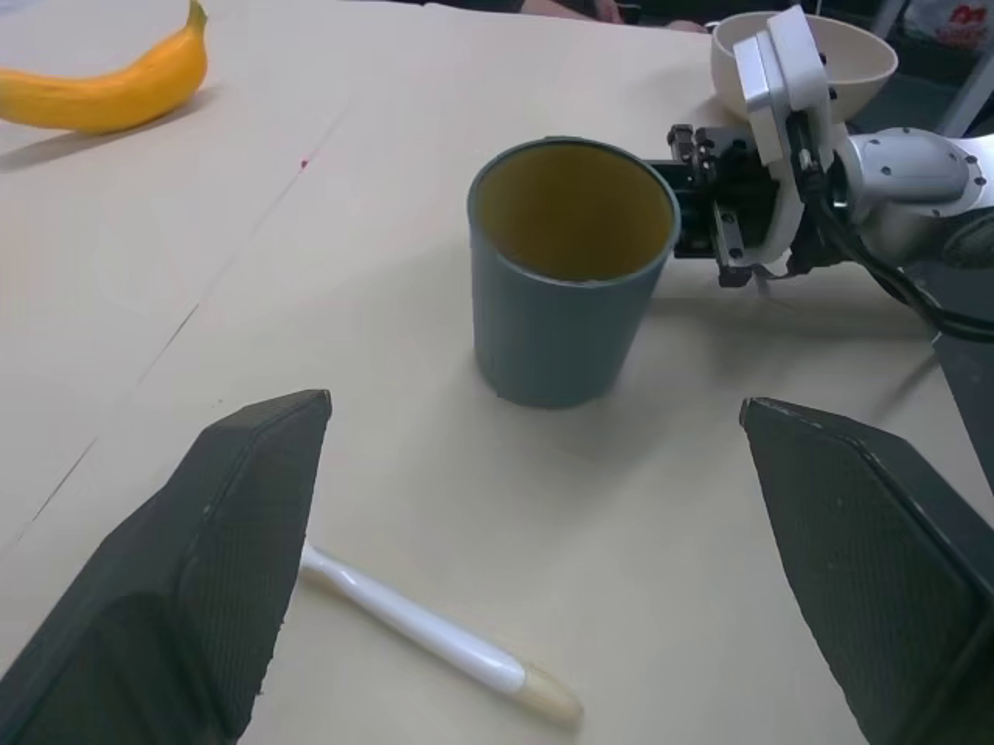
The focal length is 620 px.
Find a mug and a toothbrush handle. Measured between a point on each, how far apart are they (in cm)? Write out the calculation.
Mug: at (566, 295), depth ≈ 23.7 cm
Toothbrush handle: at (420, 632), depth ≈ 22.3 cm
Gap in the image plane ≈ 13.6 cm
Depth gap = 23.7 - 22.3 = 1.4 cm
Straight-line distance = √(gap in the image plane² + depth gap²) = √(13.6² + 1.4²) = 13.7 cm
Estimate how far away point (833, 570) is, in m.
0.077
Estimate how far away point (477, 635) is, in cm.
22.6
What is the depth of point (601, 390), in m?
0.302
